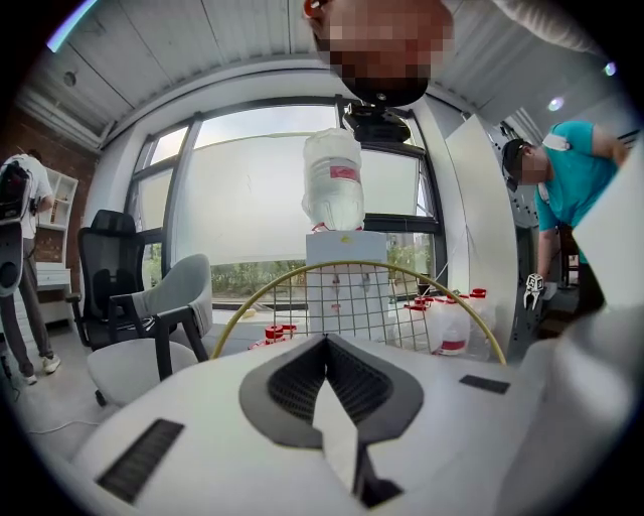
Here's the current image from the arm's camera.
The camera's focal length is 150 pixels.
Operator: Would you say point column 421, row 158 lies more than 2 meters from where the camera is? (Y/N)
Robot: N
